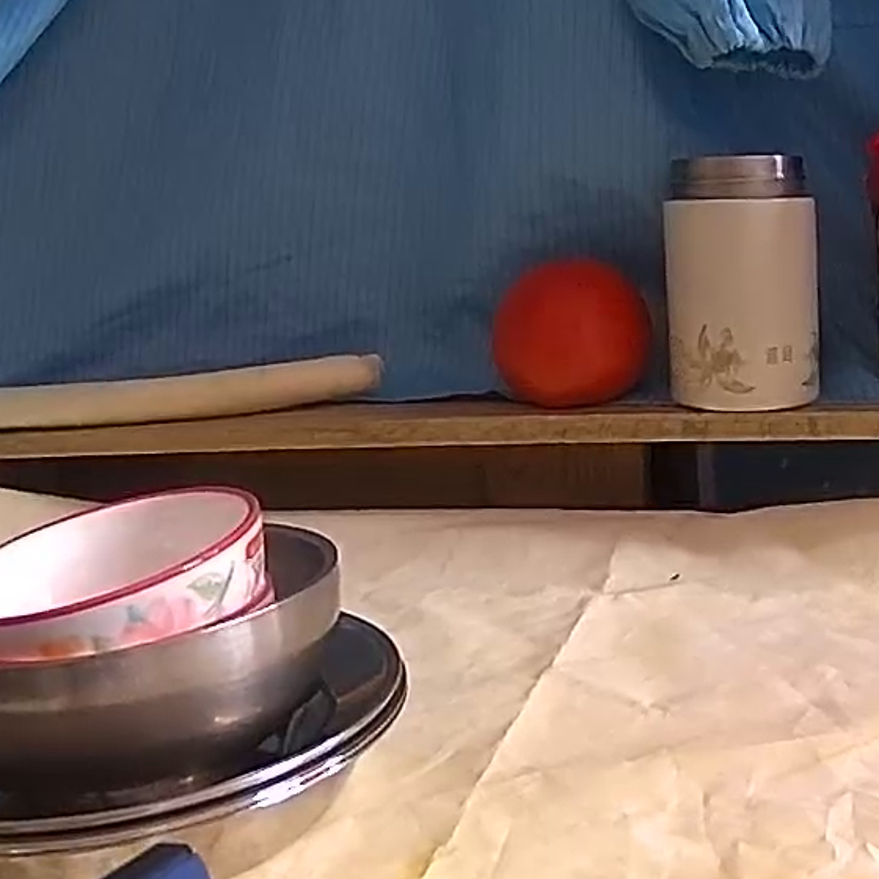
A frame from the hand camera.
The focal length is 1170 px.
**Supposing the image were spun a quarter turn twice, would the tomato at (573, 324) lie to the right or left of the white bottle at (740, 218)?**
Right

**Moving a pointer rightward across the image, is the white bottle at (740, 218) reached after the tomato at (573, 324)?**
Yes

